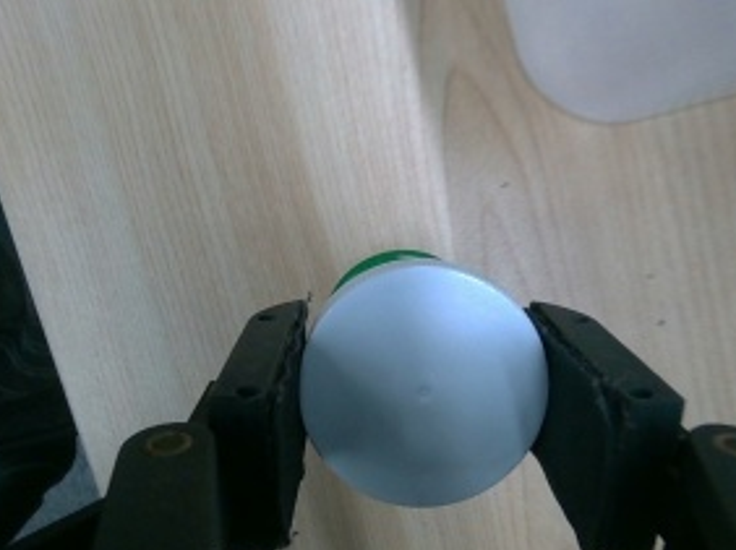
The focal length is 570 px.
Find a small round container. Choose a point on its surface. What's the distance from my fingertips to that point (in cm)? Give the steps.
Where the fingertips would meet: pixel (411, 342), depth ≈ 11.2 cm
Small round container: pixel (424, 397), depth ≈ 8.4 cm
Forward = object depth − fingertip depth = 8.4 − 11.2 = -2.8 cm
Right of the fingertips ≈ 0.0 cm
Down from the fingertips ≈ 0.7 cm
Distance = √(forward² + right² + down²) = √((-2.8)² + 0.0² + 0.7²) = 2.9 cm
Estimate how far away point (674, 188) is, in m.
0.160
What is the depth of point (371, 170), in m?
0.160
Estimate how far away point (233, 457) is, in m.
0.074
